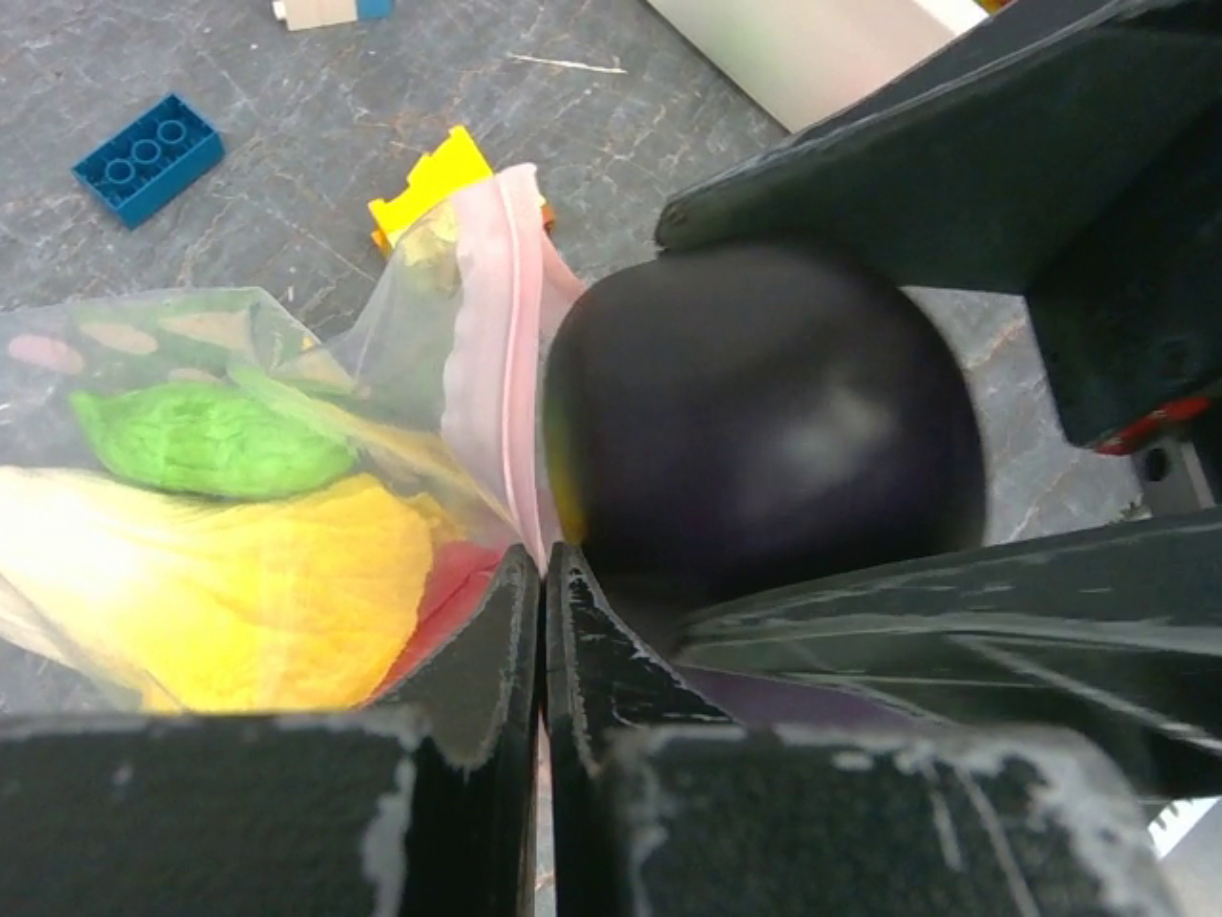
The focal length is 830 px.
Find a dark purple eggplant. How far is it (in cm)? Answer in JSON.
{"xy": [764, 438], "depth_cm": 11.9}
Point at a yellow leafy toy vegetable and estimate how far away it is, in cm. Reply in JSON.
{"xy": [235, 606], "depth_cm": 30.8}
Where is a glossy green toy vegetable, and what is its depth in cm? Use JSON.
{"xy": [186, 438], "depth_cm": 33.4}
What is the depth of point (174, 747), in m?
0.033
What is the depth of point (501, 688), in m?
0.085
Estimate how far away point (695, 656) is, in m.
0.121
